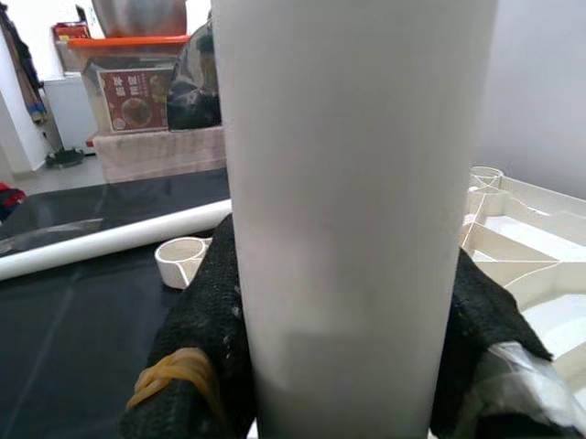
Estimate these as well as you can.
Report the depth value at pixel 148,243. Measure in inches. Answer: approximately 19 inches
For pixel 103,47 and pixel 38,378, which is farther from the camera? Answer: pixel 103,47
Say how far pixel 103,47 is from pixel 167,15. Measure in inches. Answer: approximately 8 inches
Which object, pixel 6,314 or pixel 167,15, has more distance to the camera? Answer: pixel 167,15
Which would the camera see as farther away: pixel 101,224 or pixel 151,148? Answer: pixel 151,148
